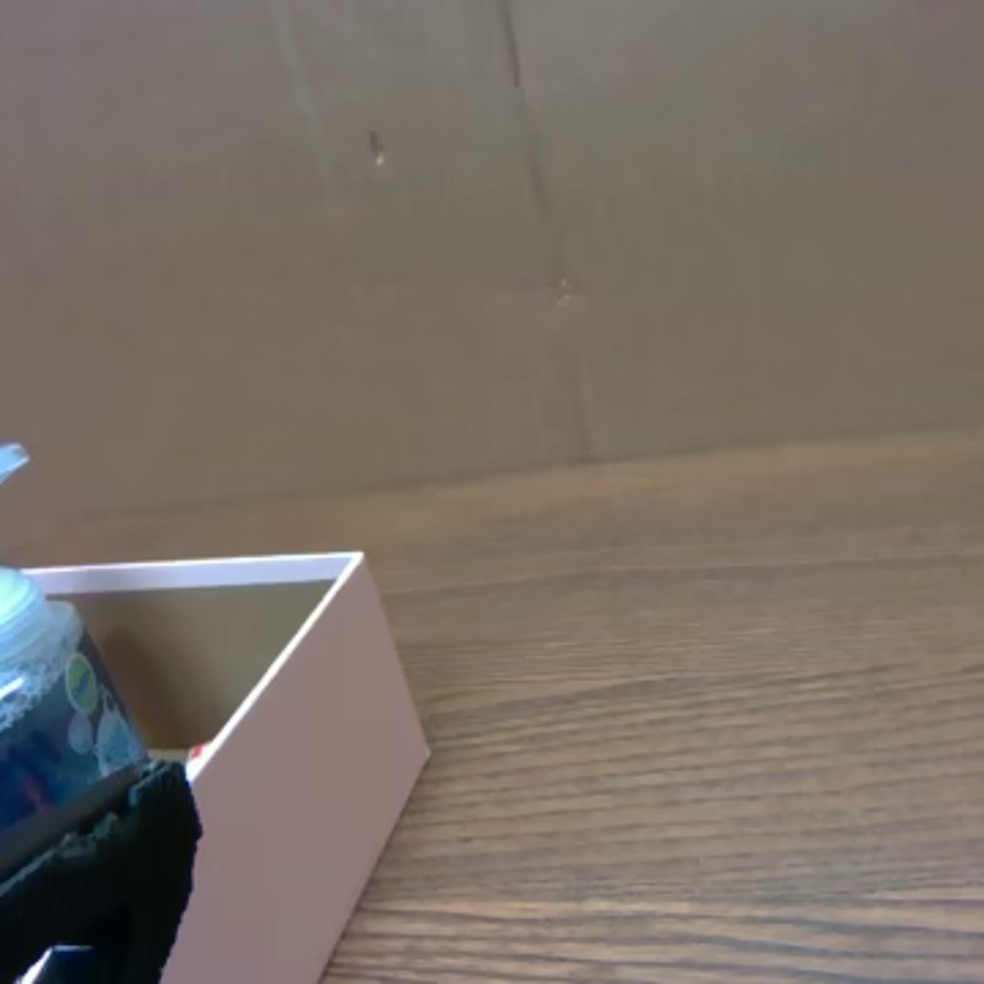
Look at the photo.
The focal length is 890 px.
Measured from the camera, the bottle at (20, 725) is 301 mm away.
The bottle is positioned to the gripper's left.
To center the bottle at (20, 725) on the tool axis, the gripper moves 201 mm to the left and 128 mm down.
